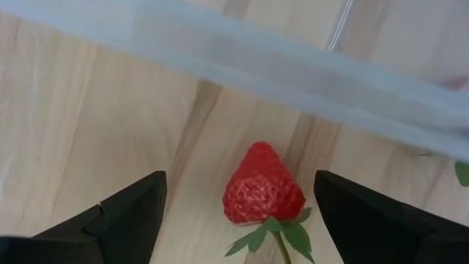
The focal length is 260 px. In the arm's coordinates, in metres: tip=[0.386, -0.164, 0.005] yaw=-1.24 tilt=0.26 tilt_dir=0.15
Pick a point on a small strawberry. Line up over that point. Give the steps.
Small strawberry: at (264, 200)
Going straight down, the gripper lands at: (243, 184)
Offset right in the picture ≈ 0.006 m
Offset up in the picture ≈ -0.002 m
Picture right, in the arm's axes = (cos(yaw), sin(yaw)) = (cos(-1.24), sin(-1.24)) = (0.325, -0.946)
Picture up, in the arm's axes = (-sin(yaw), cos(yaw)) = (0.946, 0.325)
Move = offset right × picture right + offset up × picture up = 0.006 × (0.325, -0.946) + (-0.002) × (0.946, 0.325) = (0.000, -0.006) m
New position = tip + move = (0.386, -0.164) + (0.000, -0.006) = (0.386, -0.170) m
Length of the move = √(0.000² + (-0.006)²) = 0.006 m
Lined up before moving (within 0.02 m)? 0.006 < 0.02, so yes
